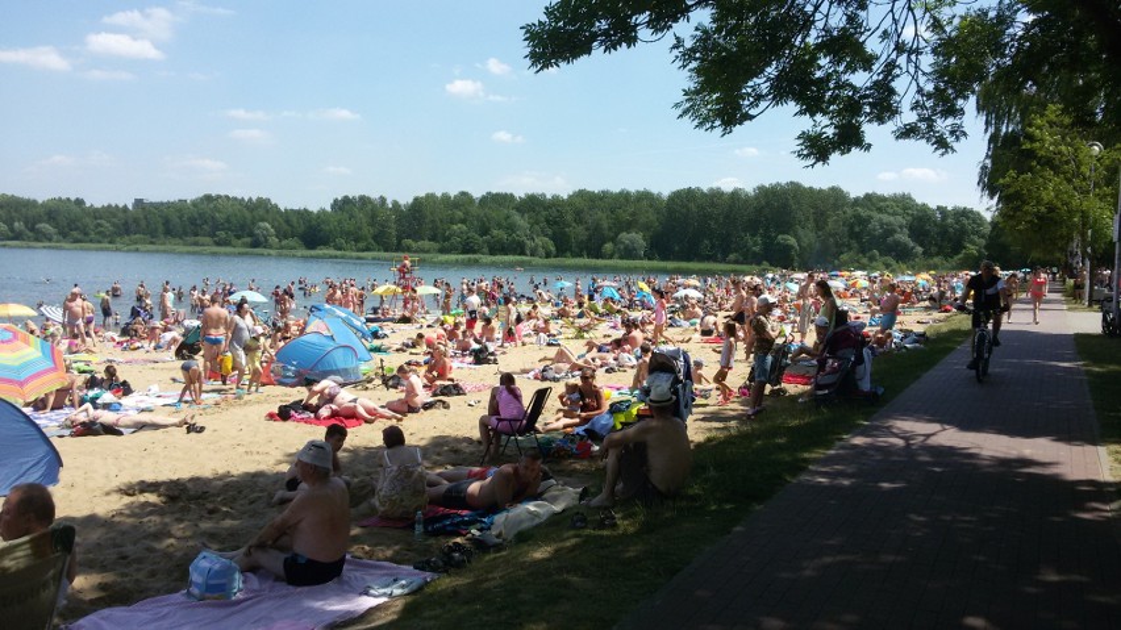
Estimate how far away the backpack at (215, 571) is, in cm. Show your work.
Edges: (188, 575), (242, 575)
Physical span ≈ 31.9 cm
Span in the image = 242 − 188 = 54 px
Focal length ≈ 850 px
Depth = focal length × physical span / span in the image = 850 × 31.9 / 54 = 502.1 cm
